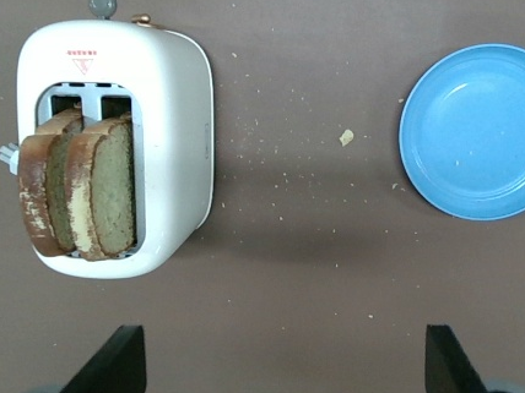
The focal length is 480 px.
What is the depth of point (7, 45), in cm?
53.5
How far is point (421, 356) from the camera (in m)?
0.598
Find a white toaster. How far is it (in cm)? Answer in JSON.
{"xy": [177, 103], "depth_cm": 40.6}
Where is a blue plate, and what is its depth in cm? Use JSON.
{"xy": [487, 131], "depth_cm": 54.4}
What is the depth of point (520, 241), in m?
0.573
